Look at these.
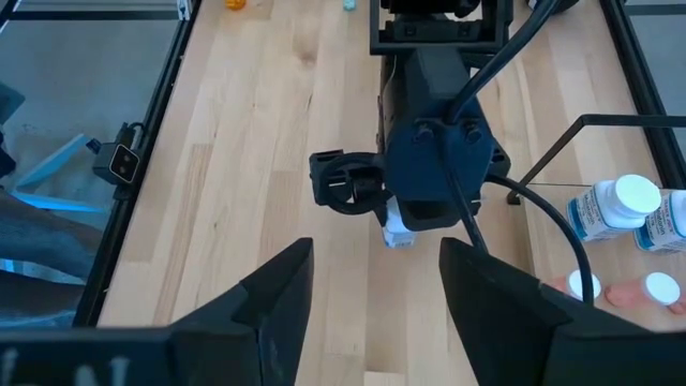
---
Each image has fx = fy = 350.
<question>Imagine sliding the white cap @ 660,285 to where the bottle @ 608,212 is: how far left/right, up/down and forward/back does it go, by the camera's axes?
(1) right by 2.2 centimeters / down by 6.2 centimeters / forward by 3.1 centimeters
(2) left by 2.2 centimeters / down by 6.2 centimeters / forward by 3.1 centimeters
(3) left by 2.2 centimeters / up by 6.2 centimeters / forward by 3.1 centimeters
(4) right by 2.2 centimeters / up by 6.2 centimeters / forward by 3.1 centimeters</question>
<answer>3</answer>
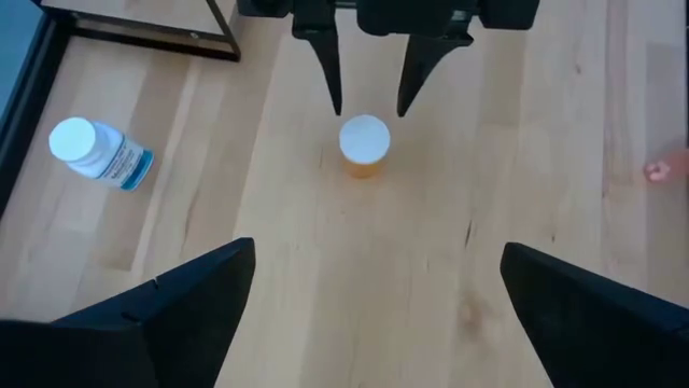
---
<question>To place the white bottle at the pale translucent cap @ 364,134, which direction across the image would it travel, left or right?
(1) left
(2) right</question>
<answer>2</answer>
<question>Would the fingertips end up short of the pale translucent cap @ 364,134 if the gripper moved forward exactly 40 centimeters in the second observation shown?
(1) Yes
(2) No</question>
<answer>2</answer>
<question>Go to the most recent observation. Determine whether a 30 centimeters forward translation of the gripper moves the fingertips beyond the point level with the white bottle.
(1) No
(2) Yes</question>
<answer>2</answer>
